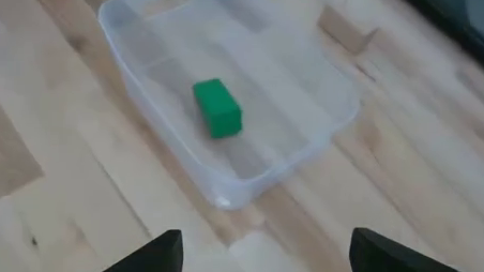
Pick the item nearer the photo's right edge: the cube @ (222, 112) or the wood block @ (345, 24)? the wood block
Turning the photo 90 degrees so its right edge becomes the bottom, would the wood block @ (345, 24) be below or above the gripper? below
